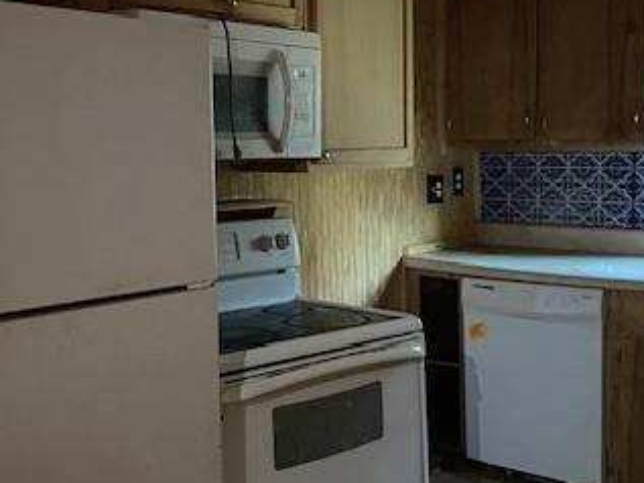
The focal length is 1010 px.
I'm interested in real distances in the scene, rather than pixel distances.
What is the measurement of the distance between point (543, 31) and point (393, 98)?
2.44 feet

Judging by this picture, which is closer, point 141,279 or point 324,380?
point 141,279

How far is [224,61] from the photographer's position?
2659 mm

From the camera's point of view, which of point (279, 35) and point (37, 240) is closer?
point (37, 240)

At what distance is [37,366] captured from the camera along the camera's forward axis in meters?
1.81

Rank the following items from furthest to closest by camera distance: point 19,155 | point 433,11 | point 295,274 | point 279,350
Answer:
point 433,11, point 295,274, point 279,350, point 19,155

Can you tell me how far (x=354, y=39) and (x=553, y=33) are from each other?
914 mm

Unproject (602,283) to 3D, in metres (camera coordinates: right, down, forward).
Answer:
(0.95, 0.14, 3.41)

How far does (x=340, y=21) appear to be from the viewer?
10.7ft

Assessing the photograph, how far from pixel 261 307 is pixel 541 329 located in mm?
1118

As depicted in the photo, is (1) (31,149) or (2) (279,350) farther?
(2) (279,350)

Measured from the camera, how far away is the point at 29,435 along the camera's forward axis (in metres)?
1.81

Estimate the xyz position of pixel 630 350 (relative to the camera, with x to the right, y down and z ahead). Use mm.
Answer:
(1048, 369, 3403)

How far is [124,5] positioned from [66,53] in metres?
0.73

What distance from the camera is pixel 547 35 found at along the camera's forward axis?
3.83m

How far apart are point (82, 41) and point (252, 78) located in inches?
37.0

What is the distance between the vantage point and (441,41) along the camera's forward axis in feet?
13.6

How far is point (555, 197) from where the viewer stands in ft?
13.8

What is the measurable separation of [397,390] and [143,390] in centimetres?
91

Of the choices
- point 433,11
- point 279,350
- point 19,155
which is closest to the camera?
point 19,155

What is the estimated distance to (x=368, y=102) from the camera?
11.2 ft

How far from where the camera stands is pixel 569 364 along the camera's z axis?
3.53 m

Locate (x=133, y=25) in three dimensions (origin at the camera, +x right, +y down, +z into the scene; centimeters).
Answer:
(-36, -41, 194)
